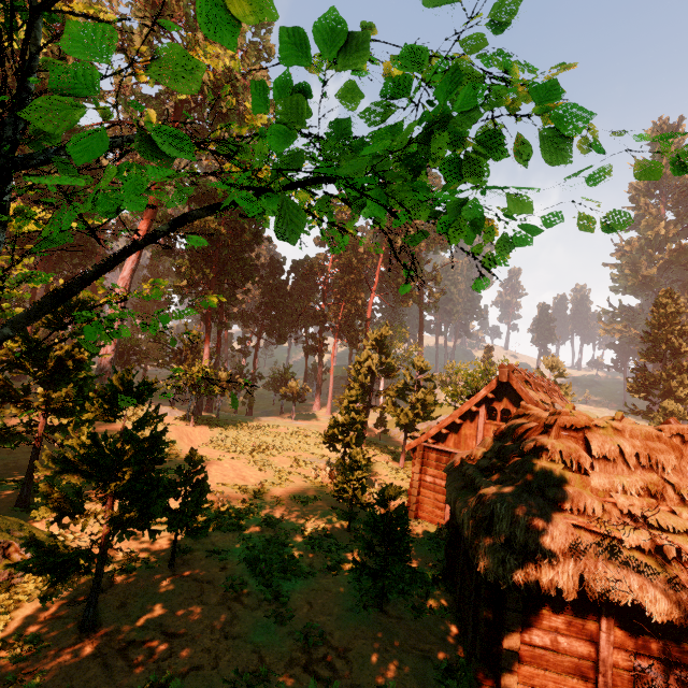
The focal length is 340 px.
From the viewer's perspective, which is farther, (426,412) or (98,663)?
(426,412)

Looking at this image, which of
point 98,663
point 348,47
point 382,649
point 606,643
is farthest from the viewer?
point 382,649

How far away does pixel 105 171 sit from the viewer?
197 cm

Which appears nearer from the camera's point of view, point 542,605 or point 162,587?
point 542,605

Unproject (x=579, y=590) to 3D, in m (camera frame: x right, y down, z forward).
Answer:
(4.67, 4.88, 6.80)

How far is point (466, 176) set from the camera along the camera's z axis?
10.3ft

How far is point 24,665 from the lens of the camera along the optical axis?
7.10 meters

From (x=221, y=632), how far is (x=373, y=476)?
1715cm

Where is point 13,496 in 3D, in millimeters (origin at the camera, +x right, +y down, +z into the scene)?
(-13513, 6218, 14062)

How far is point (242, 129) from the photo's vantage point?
7703 millimetres

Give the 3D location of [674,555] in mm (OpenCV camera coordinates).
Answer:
(6096, 3895, 6344)

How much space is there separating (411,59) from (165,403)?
50.0 meters

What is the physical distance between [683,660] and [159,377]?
6898 centimetres

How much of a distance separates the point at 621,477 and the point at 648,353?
5049cm

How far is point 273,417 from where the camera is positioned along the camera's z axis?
4703 cm

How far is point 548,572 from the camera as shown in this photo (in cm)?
642

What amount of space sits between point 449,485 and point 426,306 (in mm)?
55910

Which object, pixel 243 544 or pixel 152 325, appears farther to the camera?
pixel 243 544

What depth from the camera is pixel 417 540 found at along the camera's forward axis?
50.0ft

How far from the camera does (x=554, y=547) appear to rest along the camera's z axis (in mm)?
6473

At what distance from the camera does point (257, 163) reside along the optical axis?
3.31 m

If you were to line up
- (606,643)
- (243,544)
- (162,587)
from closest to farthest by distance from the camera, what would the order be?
(606,643) → (162,587) → (243,544)

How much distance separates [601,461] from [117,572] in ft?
44.2
